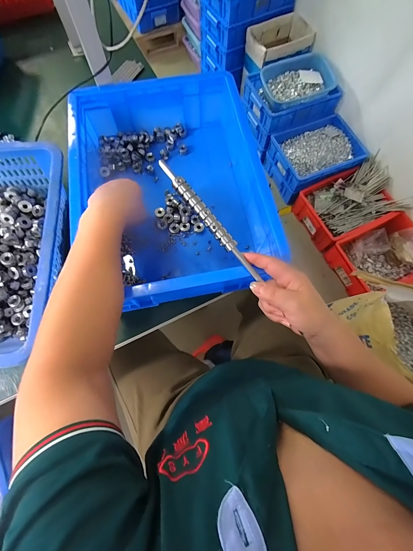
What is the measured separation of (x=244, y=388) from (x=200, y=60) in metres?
2.117

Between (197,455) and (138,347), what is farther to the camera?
(138,347)

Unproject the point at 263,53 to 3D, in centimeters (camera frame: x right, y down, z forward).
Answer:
(29.5, -114.5, 127.9)

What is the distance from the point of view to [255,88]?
132.2cm

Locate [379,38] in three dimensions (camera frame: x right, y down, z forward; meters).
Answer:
(0.784, -1.074, 1.124)

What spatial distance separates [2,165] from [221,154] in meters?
0.407

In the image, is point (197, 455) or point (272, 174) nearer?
point (197, 455)

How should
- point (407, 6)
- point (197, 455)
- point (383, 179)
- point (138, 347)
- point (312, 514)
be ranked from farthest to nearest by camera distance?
point (383, 179)
point (407, 6)
point (138, 347)
point (197, 455)
point (312, 514)

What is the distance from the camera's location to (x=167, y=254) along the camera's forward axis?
0.463 meters

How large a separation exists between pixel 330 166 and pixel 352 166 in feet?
0.426

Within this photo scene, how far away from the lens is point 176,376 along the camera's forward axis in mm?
545

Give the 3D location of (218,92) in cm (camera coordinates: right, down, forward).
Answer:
(2.4, -36.9, 49.9)

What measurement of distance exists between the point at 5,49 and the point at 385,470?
1.070 meters

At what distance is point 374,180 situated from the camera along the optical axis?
1.294m

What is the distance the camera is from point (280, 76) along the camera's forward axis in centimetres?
132.7

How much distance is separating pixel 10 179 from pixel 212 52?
1.603 metres

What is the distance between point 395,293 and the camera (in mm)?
635

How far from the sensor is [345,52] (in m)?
1.328

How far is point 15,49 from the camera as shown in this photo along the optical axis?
0.646m

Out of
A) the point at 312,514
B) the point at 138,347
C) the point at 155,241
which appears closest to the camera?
the point at 312,514

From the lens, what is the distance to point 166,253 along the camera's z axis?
0.463 metres

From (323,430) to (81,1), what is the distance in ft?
2.052
